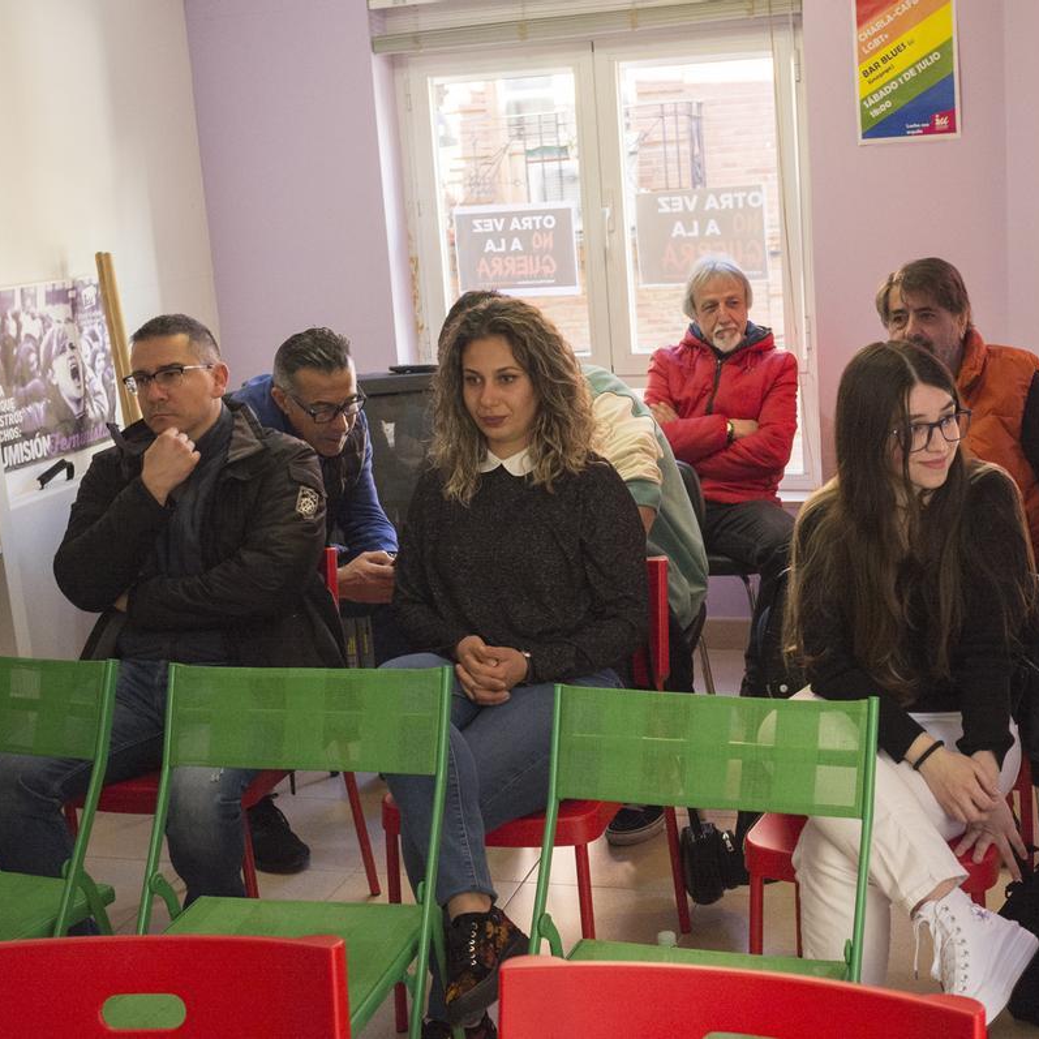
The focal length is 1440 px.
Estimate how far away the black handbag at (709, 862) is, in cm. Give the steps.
Edge pixels: (694, 809), (708, 905)
Real size ≈ 21.7 cm
Size in pixels = √((708 - 694)² + (905 - 809)²) = 97 px
Distance = focal length · real size / size in pixels = 1440 · 21.7 / 97 = 322.1 cm
